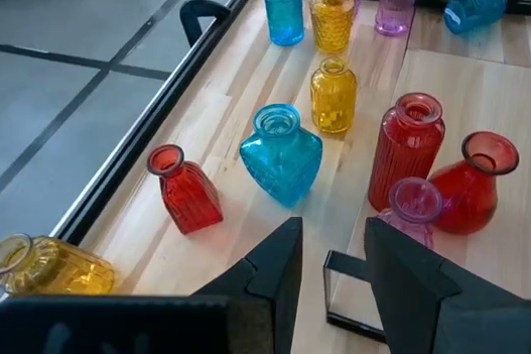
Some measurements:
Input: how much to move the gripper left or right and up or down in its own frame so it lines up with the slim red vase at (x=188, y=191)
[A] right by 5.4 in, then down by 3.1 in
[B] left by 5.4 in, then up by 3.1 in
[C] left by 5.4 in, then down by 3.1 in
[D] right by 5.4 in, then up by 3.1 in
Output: C
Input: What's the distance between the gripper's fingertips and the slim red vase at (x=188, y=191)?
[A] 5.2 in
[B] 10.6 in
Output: B
